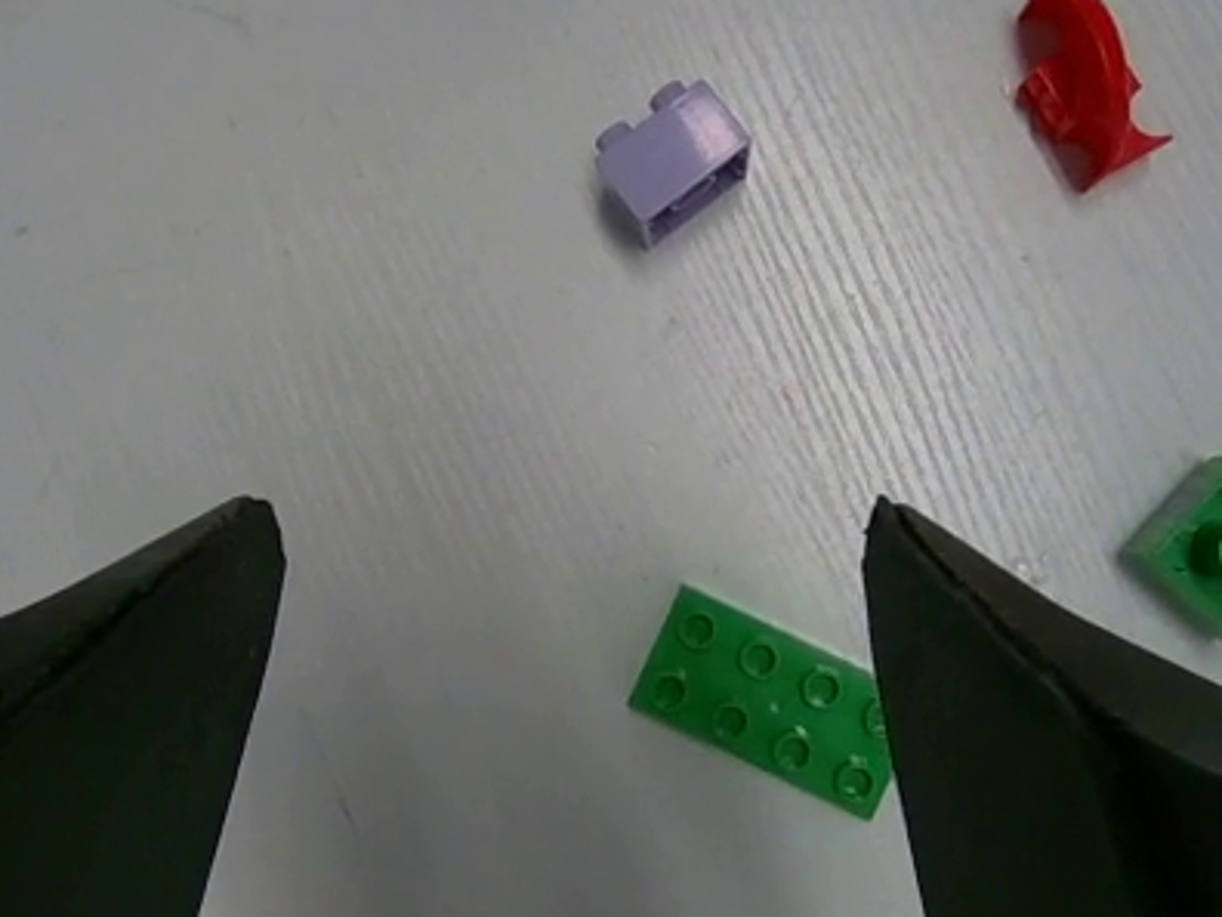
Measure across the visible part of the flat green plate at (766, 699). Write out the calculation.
True size ≈ 3.2 cm
Edges: (747, 765), (806, 642)
Size in pixels = √((806 − 747)² + (765 − 642)²) = 136 px
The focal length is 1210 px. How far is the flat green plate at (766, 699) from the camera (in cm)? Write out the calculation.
Distance from the camera = focal length × true size / size in pixels = 1210 × 3.2 / 136 = 28.5 cm
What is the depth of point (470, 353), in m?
0.306
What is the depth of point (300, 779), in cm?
30.0
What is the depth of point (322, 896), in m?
0.298
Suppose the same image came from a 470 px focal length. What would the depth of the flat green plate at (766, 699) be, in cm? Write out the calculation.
Distance from the camera = focal length × true size / size in pixels = 470 × 3.2 / 136 = 11.1 cm
